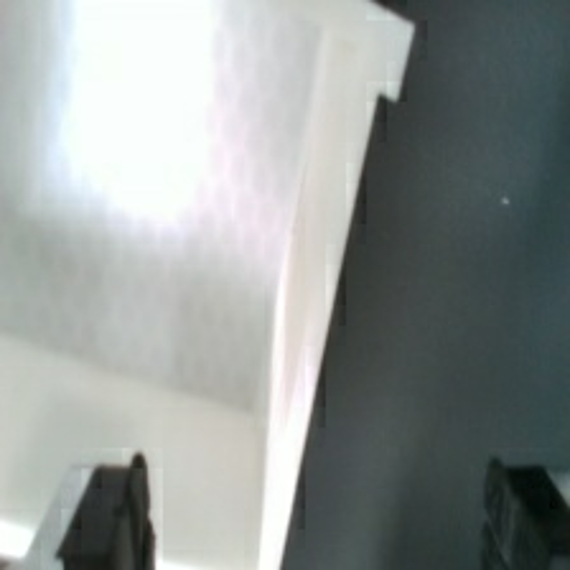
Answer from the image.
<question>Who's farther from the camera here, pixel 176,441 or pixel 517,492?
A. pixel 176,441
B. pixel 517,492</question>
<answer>A. pixel 176,441</answer>
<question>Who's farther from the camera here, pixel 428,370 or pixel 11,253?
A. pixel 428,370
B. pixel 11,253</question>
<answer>A. pixel 428,370</answer>
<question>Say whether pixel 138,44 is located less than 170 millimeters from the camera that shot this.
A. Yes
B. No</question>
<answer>A. Yes</answer>
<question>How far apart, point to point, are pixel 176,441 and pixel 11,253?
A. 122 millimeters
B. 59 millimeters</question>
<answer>B. 59 millimeters</answer>
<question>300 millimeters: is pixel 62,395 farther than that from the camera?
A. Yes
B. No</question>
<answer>B. No</answer>
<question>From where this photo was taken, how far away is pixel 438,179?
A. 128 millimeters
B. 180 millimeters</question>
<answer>A. 128 millimeters</answer>
